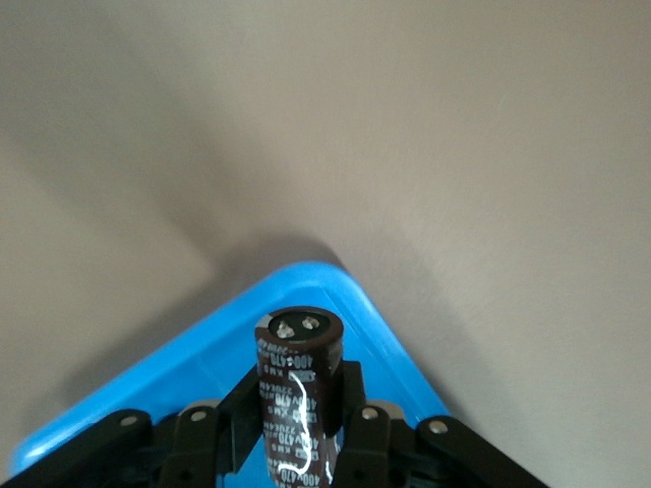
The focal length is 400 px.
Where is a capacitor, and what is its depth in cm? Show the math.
Location: (299, 338)
Edges: (261, 397), (339, 397)
Span in pixels = 339 - 261 = 78 px
Actual span ≈ 2.6 cm
Distance = focal length × actual span / span in pixels = 400 × 2.6 / 78 = 13.3 cm
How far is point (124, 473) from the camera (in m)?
0.098
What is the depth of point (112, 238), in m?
0.240
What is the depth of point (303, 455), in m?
0.134
